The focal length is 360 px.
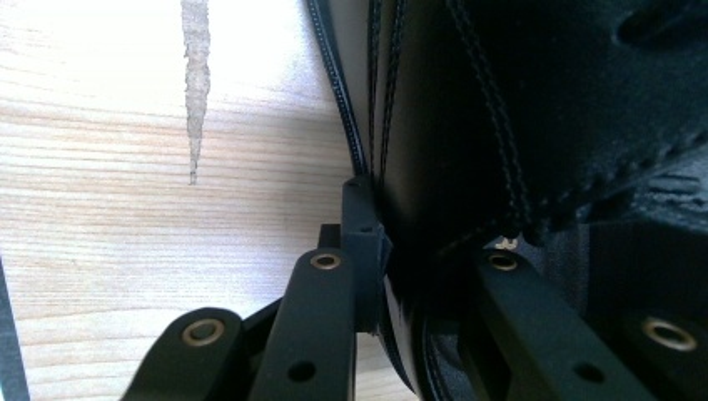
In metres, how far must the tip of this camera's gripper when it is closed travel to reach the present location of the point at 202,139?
0.077

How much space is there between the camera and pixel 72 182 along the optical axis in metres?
0.136

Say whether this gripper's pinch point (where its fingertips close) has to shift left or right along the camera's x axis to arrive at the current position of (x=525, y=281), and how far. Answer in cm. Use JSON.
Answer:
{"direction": "right", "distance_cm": 2.3}

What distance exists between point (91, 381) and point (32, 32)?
0.465 ft

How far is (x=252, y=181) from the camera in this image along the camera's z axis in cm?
14.4

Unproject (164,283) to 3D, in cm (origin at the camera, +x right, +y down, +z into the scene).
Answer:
(-7.9, 3.4, 15.1)

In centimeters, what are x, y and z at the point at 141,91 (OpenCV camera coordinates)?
(-7.7, -4.0, 13.1)

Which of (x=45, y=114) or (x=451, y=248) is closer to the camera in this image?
(x=451, y=248)

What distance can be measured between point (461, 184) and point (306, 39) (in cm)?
9.5

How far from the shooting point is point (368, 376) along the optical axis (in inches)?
6.84

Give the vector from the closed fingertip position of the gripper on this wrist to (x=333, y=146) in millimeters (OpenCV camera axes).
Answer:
(-18, -24, 33)

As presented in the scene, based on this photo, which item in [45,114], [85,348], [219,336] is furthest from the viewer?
[85,348]

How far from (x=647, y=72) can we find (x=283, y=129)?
115 mm

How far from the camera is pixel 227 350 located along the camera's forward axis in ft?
0.181

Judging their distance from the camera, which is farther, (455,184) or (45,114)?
(45,114)

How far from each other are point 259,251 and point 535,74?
0.413 feet

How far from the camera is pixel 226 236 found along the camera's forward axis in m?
0.149

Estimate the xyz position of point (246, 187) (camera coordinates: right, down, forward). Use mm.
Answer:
(-43, -5, 145)

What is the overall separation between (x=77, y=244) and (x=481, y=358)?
153 millimetres

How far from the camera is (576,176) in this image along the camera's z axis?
0.175 ft

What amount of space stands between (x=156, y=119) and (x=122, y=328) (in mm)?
91

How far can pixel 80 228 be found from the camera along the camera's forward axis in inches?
5.54

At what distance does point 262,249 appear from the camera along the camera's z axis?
0.152 metres

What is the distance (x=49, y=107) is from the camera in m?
0.129

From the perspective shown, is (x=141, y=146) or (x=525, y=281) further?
(x=141, y=146)

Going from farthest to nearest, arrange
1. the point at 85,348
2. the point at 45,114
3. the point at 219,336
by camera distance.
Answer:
1. the point at 85,348
2. the point at 45,114
3. the point at 219,336

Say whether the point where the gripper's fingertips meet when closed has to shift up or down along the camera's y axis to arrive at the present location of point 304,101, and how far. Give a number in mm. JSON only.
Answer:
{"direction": "up", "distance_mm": 40}
